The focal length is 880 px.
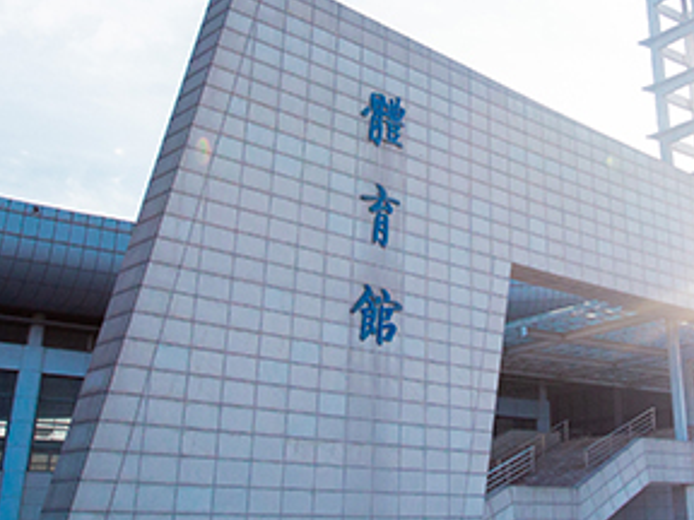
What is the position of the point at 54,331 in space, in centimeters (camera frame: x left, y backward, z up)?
(1071, -3722, -241)

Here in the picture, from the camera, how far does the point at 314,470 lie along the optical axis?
20.6 metres

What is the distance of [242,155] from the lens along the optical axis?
20.5 meters

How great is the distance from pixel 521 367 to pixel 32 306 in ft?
65.4

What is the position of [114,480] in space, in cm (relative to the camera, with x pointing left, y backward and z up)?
(412, -1849, -397)

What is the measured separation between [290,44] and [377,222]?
4.86m

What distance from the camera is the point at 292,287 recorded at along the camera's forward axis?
20833 millimetres

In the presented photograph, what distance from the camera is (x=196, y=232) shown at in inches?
775

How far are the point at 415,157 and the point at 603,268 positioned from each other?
7645 mm

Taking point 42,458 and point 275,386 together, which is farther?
point 42,458

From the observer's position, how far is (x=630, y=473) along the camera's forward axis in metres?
28.3

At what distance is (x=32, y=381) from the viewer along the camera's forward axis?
3612 centimetres

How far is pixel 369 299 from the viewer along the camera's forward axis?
21.8m

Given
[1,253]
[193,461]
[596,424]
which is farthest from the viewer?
[596,424]

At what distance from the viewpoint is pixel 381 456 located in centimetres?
2160

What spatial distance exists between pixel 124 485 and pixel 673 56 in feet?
168

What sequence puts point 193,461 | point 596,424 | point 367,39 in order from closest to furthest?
point 193,461 < point 367,39 < point 596,424

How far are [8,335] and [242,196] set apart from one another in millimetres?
19478

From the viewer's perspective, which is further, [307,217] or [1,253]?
[1,253]

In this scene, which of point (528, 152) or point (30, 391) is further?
point (30, 391)

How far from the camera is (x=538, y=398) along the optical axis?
1832 inches

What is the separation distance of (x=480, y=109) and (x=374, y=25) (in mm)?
4101

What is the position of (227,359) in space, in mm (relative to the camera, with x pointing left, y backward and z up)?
(2307, -19846, -1977)
